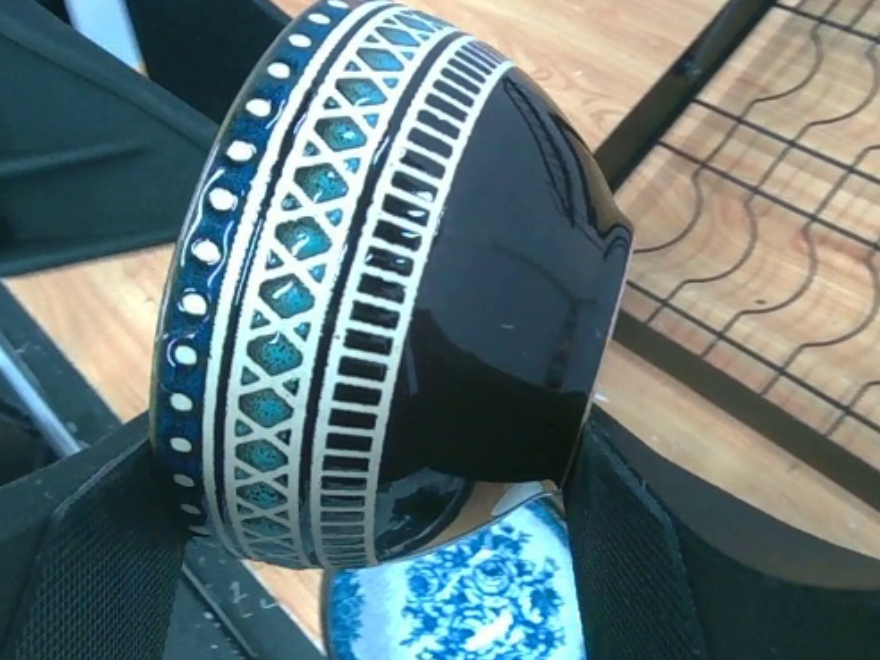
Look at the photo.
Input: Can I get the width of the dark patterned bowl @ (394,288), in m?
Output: Roughly 0.068m
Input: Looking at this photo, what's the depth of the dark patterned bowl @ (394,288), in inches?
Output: Roughly 4.1in
